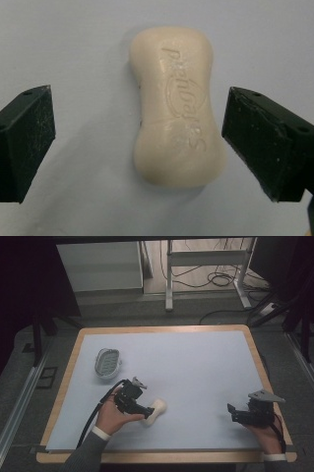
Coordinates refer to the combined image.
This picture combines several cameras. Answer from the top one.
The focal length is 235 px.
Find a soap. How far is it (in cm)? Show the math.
Location: (176, 106)
Opposite edges: (174, 27), (180, 187)
Apparent span = √((180 - 174)² + (187 - 27)²) = 160 px
Physical span ≈ 8.9 cm
Depth = focal length · physical span / apparent span = 235 · 8.9 / 160 = 13.1 cm
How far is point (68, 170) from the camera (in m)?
0.142
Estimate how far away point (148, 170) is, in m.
0.124
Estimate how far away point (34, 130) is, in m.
0.087
